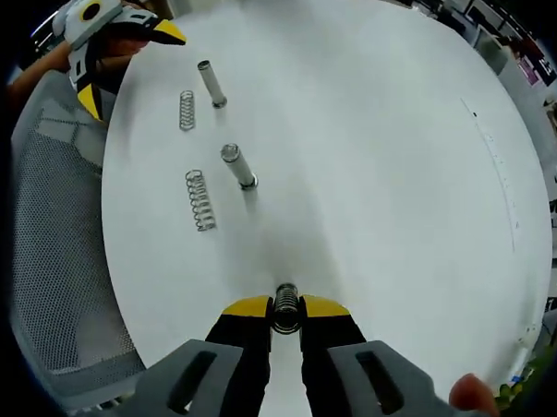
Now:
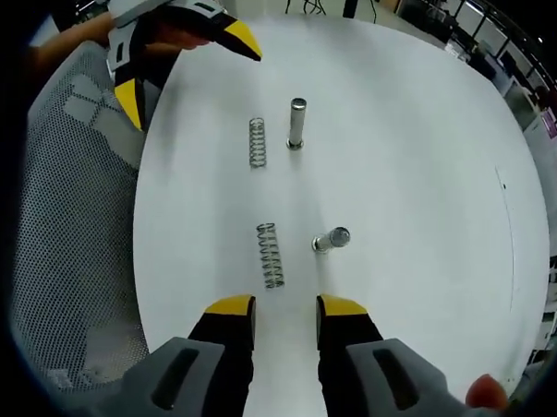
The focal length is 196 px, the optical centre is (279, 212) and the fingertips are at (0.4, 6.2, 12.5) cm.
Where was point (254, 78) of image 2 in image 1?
[188, 61]
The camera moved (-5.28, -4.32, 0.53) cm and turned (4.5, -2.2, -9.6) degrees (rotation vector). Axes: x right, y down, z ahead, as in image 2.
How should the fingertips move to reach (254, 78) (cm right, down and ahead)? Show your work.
Same point in image 1: (188, 61)
Lens distortion: too large to triangulate
Depth ~ 21.2 cm
Right of the camera ~ -3.3 cm
Down from the camera ~ -17.5 cm
Offset = (right, down, depth) - fingertips = (-3.3, -17.5, 21.2) - (0.4, 6.2, 12.5) = (-3.7, -23.7, 8.7) cm
If I closed now, would that point be between the fingertips? no
